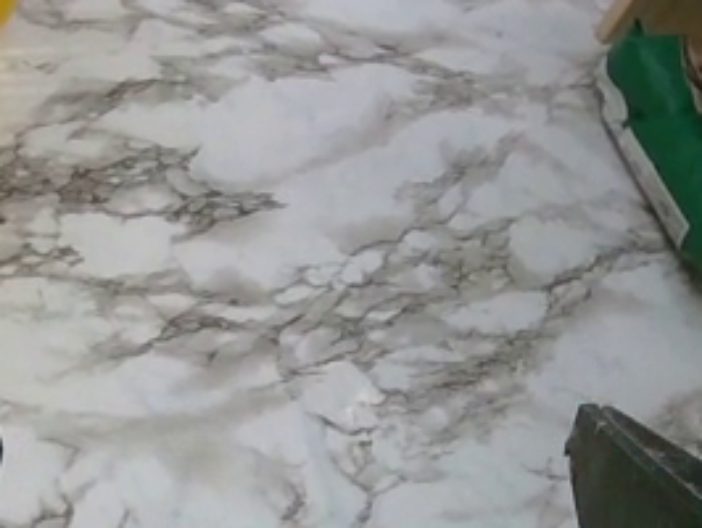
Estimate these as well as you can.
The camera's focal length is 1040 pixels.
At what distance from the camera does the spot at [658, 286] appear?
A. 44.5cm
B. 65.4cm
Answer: B
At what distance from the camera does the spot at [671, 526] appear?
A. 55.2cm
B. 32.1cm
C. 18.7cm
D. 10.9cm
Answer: D
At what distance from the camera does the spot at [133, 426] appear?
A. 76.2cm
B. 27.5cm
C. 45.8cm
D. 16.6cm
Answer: C
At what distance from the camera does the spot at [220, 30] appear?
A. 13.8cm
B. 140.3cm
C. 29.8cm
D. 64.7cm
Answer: D
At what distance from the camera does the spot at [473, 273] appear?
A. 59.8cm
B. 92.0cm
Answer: A
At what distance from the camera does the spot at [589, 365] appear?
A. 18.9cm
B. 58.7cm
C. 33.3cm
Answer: B
